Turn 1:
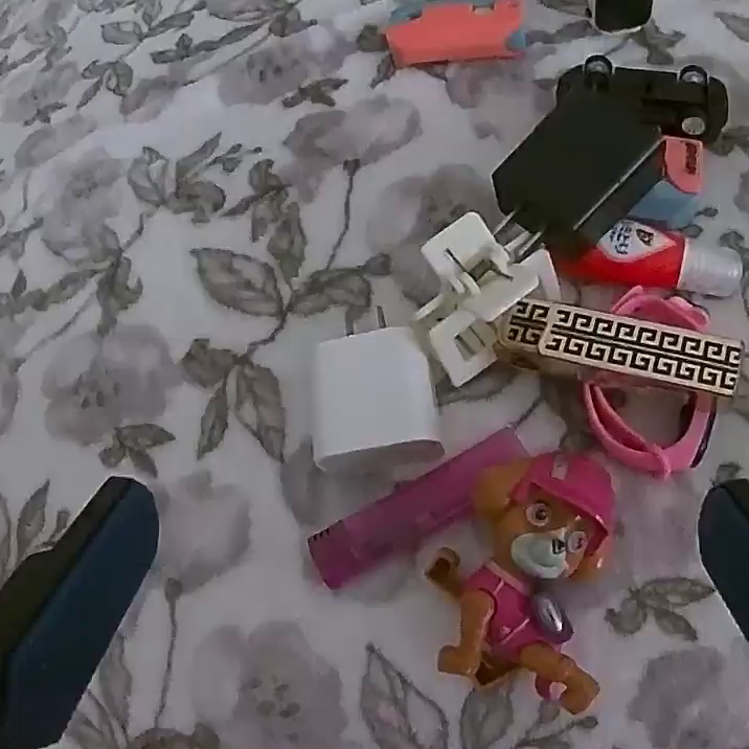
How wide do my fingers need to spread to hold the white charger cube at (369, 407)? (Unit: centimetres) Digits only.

4.0

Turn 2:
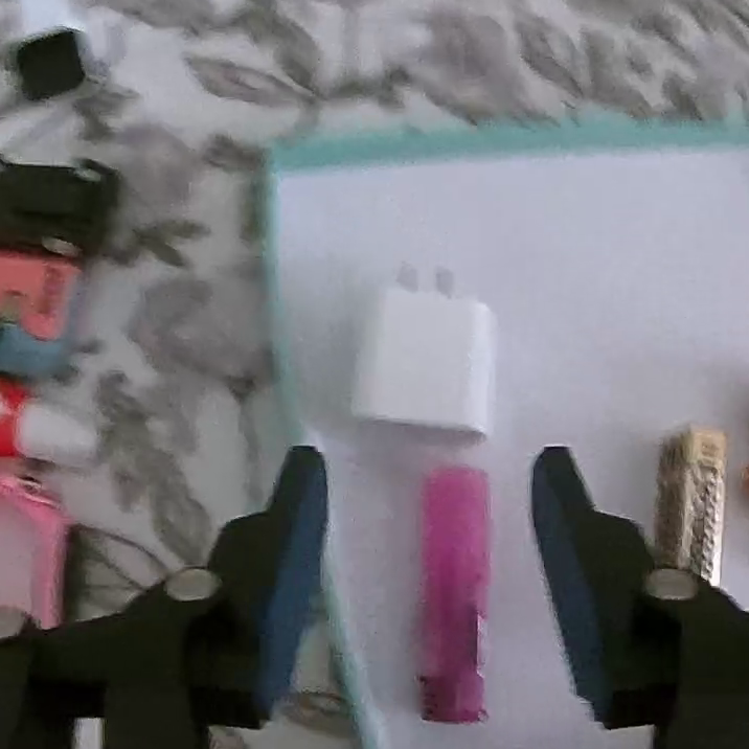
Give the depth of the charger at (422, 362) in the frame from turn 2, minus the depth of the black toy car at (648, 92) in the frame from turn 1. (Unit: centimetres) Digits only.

-6.2

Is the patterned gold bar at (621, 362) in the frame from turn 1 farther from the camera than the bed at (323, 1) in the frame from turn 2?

No.

